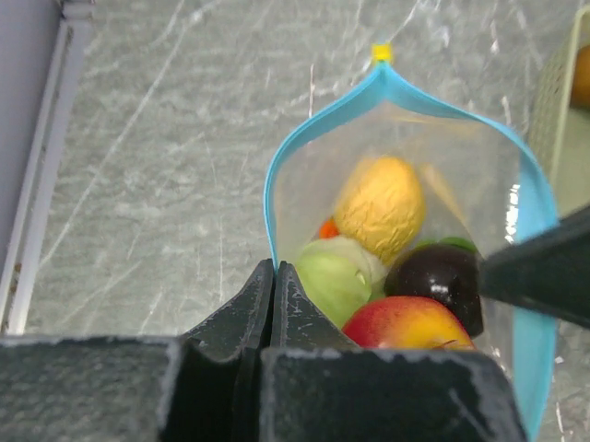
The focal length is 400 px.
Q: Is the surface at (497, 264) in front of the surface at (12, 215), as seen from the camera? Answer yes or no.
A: Yes.
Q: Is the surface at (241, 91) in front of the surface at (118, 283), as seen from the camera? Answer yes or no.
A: No.
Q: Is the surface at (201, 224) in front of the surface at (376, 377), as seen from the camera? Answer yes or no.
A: No.
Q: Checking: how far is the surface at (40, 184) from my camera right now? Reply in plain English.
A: 44.5 cm.
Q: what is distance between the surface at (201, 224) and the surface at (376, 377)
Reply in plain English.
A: I get 39.6 cm.
